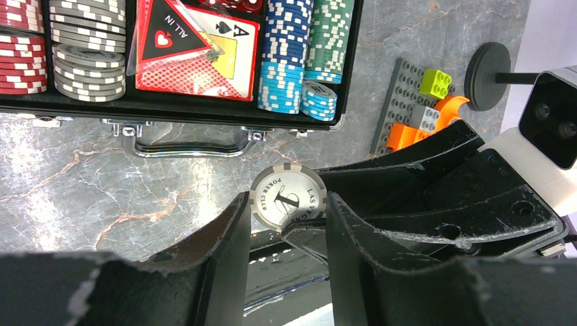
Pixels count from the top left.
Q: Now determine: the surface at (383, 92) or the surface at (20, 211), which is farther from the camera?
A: the surface at (383, 92)
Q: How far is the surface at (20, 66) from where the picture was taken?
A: approx. 166 mm
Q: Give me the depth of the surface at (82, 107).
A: approx. 195 mm
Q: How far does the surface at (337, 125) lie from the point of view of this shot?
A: approx. 311 mm
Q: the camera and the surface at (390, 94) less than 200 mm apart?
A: no
